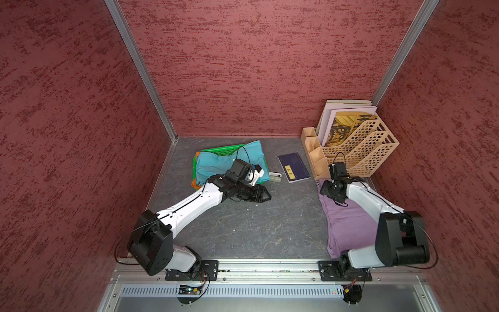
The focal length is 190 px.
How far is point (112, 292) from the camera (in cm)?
70.8
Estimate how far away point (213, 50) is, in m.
0.846
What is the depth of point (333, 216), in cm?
88.4
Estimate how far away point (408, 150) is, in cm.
83.0
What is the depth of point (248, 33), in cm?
79.2
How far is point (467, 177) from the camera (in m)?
0.599
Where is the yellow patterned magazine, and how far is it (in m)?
(344, 124), 0.995 m
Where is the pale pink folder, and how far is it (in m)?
(333, 106), 0.994 m
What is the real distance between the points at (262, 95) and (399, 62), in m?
0.653
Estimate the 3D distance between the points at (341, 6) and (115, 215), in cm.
120.7
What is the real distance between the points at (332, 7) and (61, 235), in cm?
118.8
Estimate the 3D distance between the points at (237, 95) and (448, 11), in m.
0.878
